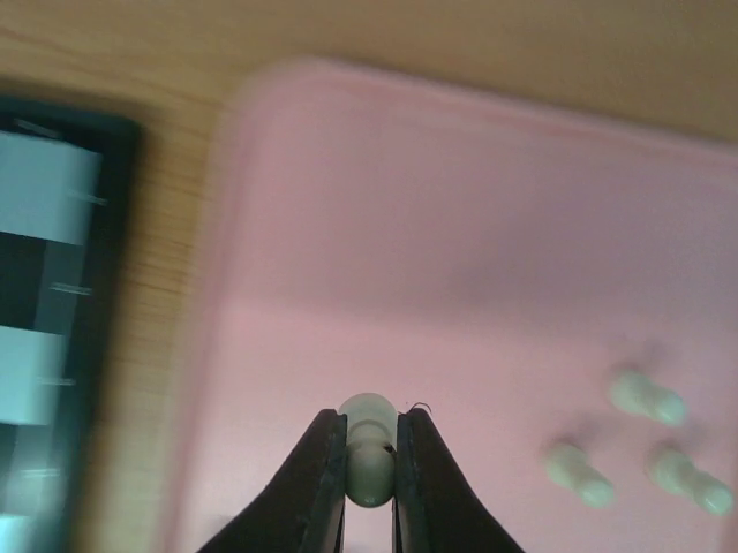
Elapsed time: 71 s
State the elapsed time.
The elapsed time is 71 seconds.
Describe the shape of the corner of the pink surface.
Rounded
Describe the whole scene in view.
A dark gripper holds a small, pale, rounded piece above a pink surface with a raised edge. Three more pale pieces lie on the pink surface at the right. A dark object with pale squares sits on the wooden surface at the left.
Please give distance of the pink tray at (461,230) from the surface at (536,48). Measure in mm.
79 mm
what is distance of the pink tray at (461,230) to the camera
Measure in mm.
173 mm
